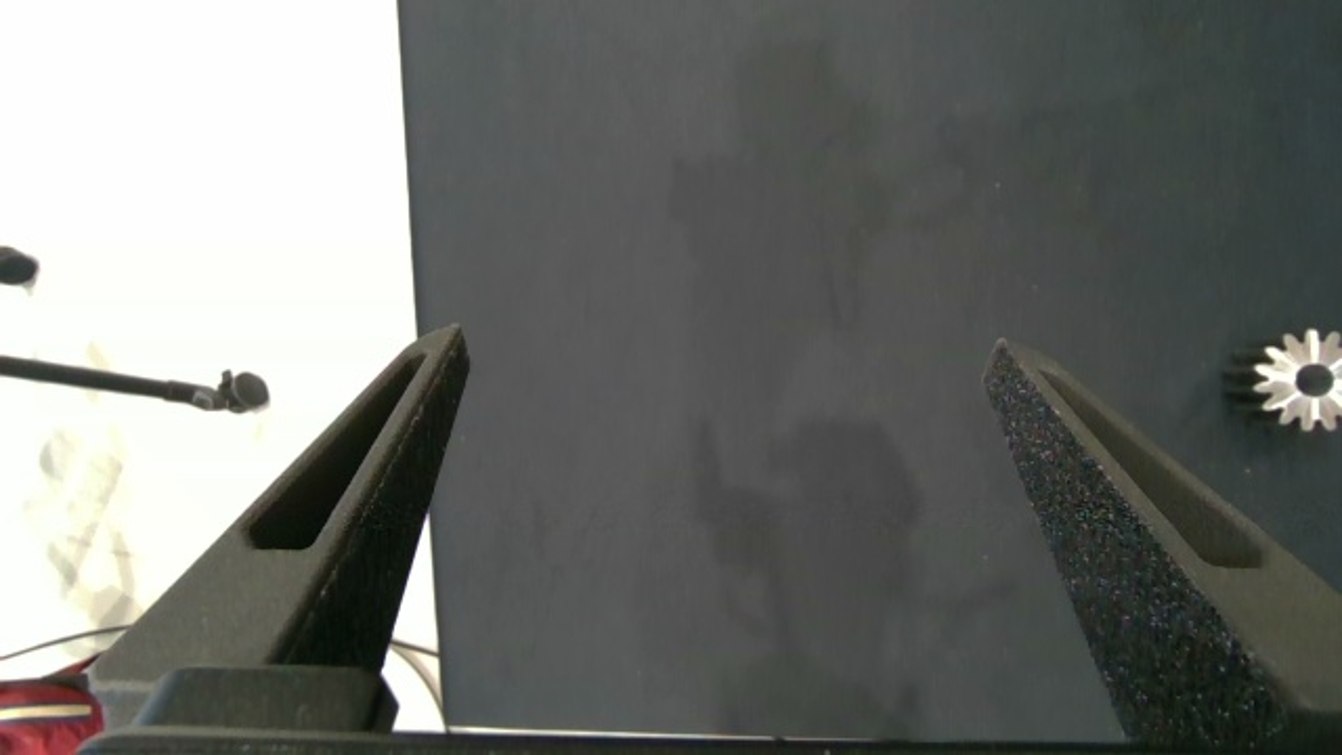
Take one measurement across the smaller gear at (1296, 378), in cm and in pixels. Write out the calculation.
Real size ≈ 4.0 cm
Edge pixels: (1296, 338), (1296, 420)
Size in pixels = 420 - 338 = 82 px
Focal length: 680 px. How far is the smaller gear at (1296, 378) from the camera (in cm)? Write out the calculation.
Distance from the camera = focal length * real size / size in pixels = 680 * 4.0 / 82 = 33.2 cm
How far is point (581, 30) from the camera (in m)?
0.449
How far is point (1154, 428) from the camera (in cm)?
37.1
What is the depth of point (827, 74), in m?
0.413
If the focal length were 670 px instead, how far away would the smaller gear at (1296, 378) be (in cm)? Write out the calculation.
Distance from the camera = focal length * real size / size in pixels = 670 * 4.0 / 82 = 32.7 cm
